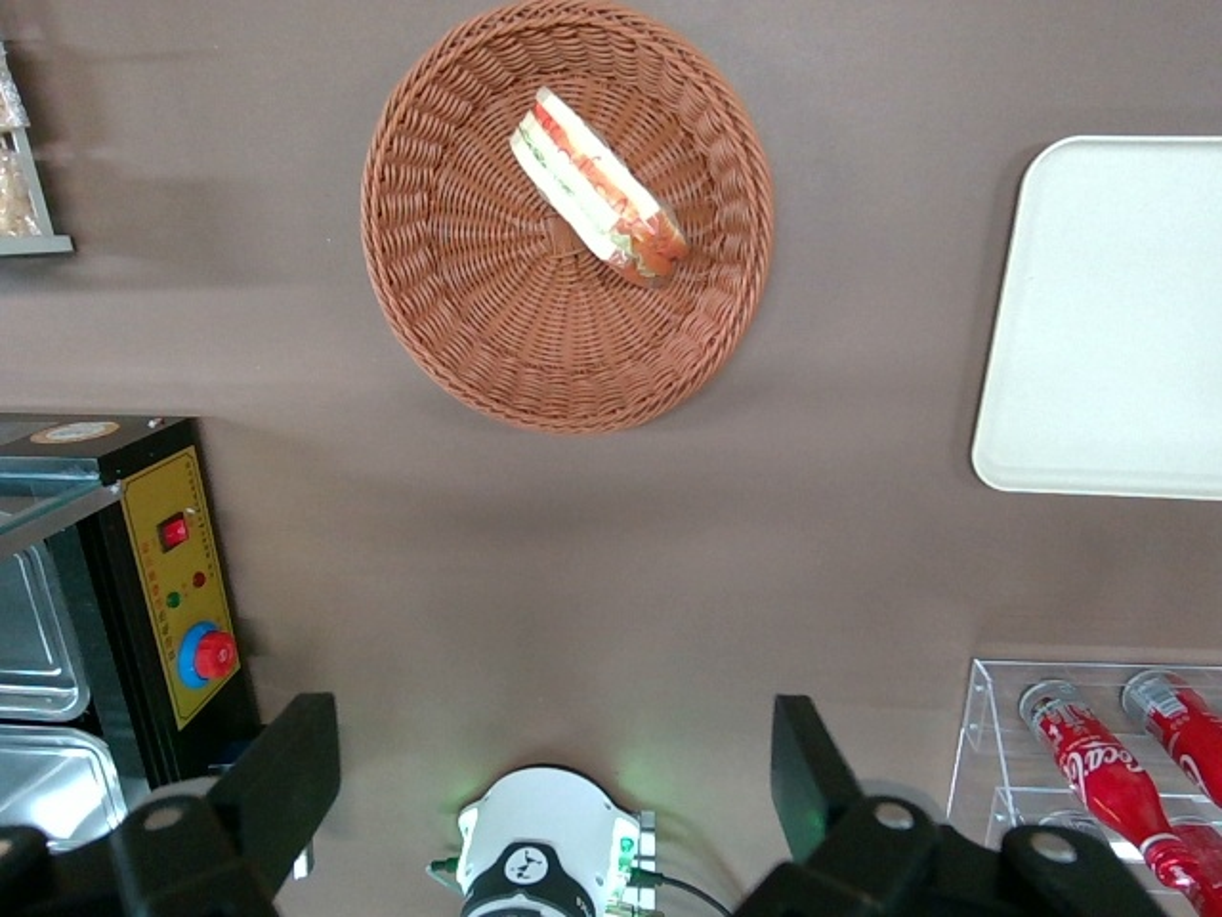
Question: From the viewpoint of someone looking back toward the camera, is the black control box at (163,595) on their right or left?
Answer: Right.

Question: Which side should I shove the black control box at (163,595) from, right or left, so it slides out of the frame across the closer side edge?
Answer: Right.

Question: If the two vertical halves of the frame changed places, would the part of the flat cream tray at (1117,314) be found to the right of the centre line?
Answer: No.

